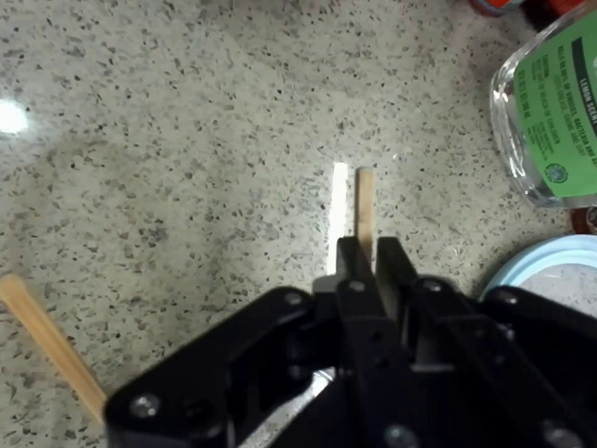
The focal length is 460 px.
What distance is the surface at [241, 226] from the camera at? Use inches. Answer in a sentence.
From where the picture was taken, the surface at [241, 226] is about 9.4 in away.
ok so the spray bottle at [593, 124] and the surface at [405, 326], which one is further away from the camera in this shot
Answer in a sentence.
Of the two, the spray bottle at [593, 124] and the surface at [405, 326], the farther is the spray bottle at [593, 124].
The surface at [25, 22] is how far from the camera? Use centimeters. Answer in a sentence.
From the viewpoint of this photo, the surface at [25, 22] is 22.0 cm away.
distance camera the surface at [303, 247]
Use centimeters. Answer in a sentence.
From the viewpoint of this photo, the surface at [303, 247] is 24.7 cm away.
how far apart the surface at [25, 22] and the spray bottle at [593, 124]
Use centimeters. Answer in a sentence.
The direct distance between the surface at [25, 22] and the spray bottle at [593, 124] works out to 29.0 cm.
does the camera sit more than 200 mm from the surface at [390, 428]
no
